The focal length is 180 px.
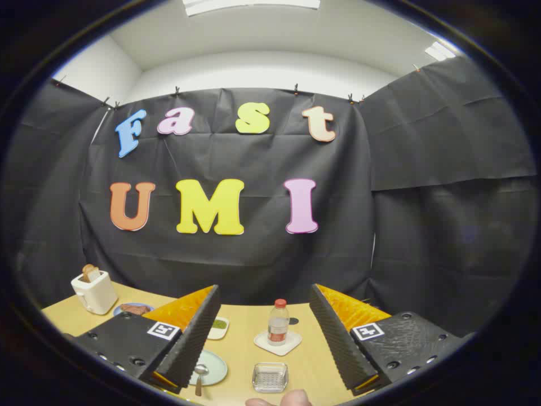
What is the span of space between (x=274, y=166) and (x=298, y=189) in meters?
0.180

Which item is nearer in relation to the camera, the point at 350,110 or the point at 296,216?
the point at 296,216

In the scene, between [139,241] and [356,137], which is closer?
[139,241]

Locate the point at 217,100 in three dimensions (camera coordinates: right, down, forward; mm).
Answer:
(-325, -715, 901)

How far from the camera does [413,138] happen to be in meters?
0.627

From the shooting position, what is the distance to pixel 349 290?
86.0 cm

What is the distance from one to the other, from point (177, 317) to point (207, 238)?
31.10 inches

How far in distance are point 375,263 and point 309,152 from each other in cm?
81.0

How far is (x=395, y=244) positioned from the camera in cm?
74.4

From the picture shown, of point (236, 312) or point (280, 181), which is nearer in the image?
point (236, 312)

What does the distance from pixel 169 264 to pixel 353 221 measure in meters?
1.002

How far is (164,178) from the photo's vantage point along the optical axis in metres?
0.826

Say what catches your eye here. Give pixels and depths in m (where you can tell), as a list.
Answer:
- small bottle (278,322): 0.374 m
- pale green plate (216,366)
- small square holder (270,377)

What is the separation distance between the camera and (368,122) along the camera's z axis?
37.19 inches

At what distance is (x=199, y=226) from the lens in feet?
2.706

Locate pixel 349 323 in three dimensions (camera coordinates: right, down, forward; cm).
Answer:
(4.5, 7.9, 7.3)

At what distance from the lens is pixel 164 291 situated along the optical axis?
730 mm

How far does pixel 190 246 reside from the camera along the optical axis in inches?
31.46
